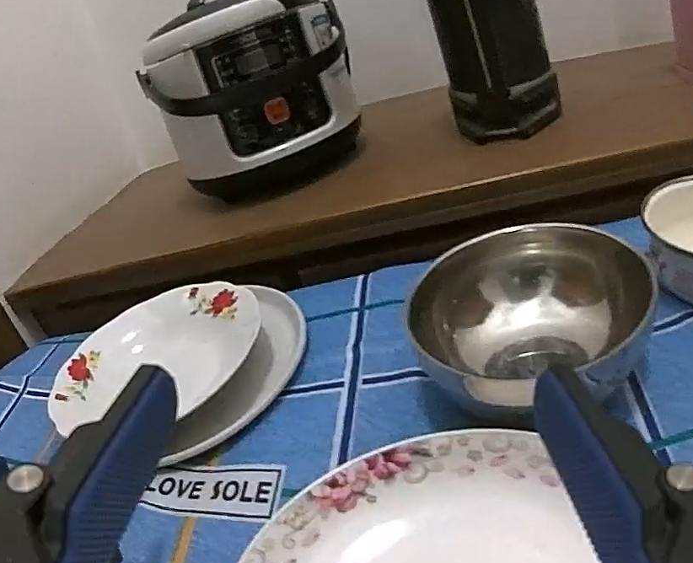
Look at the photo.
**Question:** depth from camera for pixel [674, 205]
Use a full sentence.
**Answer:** The depth of pixel [674, 205] is 29.6 centimetres.

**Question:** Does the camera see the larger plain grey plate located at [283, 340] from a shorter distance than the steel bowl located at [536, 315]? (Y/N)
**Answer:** N

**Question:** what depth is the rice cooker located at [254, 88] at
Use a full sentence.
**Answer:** In camera coordinates, the rice cooker located at [254, 88] has a depth of 45.3 centimetres.

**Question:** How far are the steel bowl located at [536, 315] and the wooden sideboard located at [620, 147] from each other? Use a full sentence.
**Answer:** The distance of the steel bowl located at [536, 315] from the wooden sideboard located at [620, 147] is about 20.1 centimetres.

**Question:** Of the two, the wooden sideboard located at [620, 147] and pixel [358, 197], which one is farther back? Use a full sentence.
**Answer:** Ranking the wooden sideboard located at [620, 147] and pixel [358, 197] by depth, the farther comes out as pixel [358, 197].

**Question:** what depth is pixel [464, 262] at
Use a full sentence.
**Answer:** From the viewpoint of this photo, pixel [464, 262] is 29.4 centimetres away.

